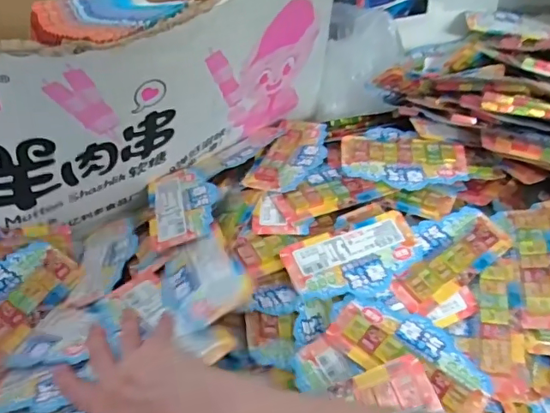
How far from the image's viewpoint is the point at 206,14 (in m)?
0.469

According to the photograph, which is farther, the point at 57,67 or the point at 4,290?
the point at 4,290

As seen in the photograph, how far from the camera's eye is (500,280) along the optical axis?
1.735 ft

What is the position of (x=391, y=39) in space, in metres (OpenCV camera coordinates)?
(0.165, -0.237, 0.742)

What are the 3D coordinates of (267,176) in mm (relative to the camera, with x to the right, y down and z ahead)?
(-8, -34, 605)

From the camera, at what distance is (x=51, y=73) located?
1.423 ft

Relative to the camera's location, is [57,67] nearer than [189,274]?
Yes

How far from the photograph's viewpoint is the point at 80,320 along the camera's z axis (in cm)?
49.5

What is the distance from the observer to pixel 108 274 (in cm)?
55.1

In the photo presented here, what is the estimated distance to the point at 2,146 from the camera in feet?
1.560

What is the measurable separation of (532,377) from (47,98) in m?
0.507

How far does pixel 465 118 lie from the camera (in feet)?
2.011

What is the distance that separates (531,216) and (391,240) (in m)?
0.158

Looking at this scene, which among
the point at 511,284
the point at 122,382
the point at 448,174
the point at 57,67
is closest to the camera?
the point at 122,382

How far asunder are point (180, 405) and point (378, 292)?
0.235 metres

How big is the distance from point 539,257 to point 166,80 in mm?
420

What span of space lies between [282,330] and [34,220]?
11.73 inches

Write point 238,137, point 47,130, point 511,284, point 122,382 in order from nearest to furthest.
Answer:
point 122,382 < point 47,130 < point 511,284 < point 238,137

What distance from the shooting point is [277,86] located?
0.646 meters

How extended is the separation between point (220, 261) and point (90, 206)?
7.90 inches

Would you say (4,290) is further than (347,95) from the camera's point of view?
No

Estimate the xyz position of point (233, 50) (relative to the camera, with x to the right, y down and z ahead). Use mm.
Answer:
(-42, -159, 533)

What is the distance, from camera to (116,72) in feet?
1.494
